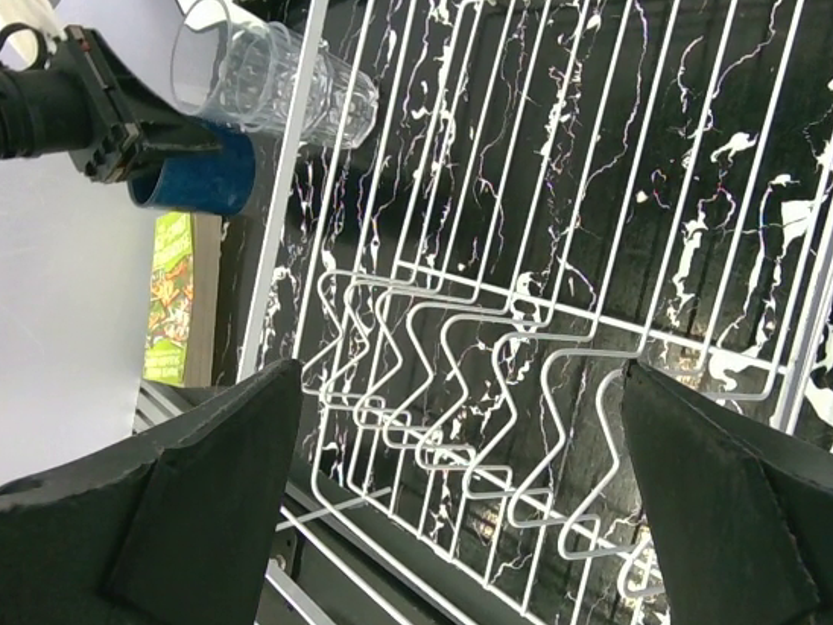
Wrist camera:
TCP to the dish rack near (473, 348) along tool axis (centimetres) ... 15.1
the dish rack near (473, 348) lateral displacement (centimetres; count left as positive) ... -0.9
